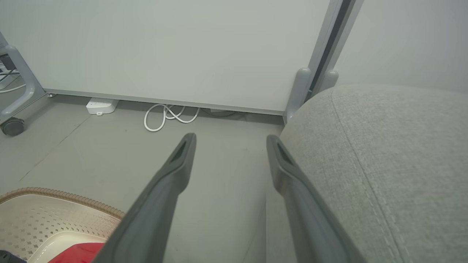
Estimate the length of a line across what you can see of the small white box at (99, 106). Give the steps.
Actual size ≈ 10.3 cm
Endpoints: (86, 106), (115, 108)
Size in pixels = √((115 − 86)² + (108 − 106)²) = 29 px
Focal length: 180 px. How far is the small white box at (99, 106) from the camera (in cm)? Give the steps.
Depth = focal length × actual size / size in pixels = 180 × 10.3 / 29 = 63.9 cm
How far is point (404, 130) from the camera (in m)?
0.156
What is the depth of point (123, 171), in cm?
50.6
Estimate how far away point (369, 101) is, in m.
0.200
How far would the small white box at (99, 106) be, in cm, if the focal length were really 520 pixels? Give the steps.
Depth = focal length × actual size / size in pixels = 520 × 10.3 / 29 = 184.7 cm
